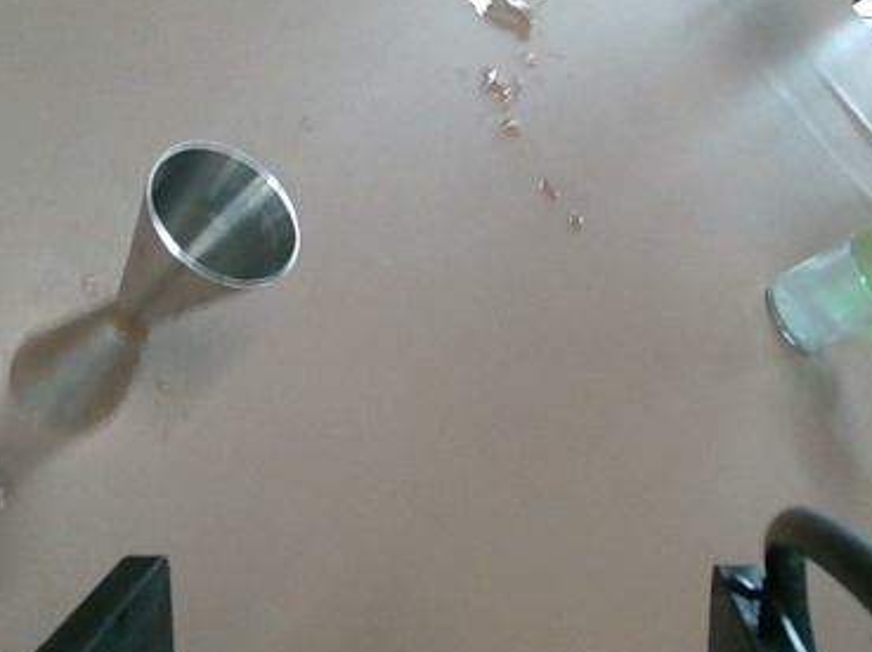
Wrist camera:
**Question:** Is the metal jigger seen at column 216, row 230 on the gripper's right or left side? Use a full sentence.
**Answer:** Compared with the jaws, the metal jigger seen at column 216, row 230 is off to the left.

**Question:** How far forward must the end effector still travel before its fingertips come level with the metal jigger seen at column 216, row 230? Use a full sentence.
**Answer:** The approach depth from the fingertips to the metal jigger seen at column 216, row 230 is about 12.3cm.

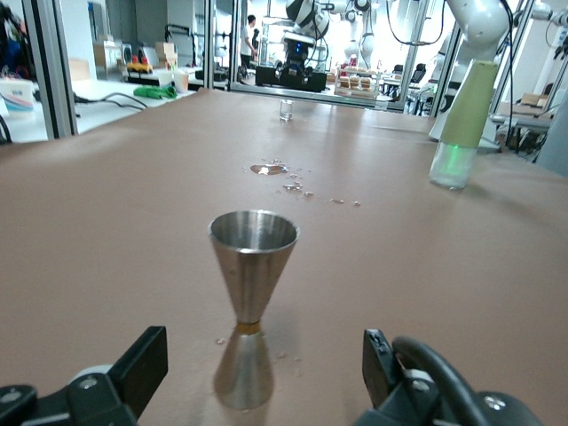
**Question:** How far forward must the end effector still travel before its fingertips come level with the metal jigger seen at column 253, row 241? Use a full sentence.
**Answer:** The approach depth from the fingertips to the metal jigger seen at column 253, row 241 is about 4.0cm.

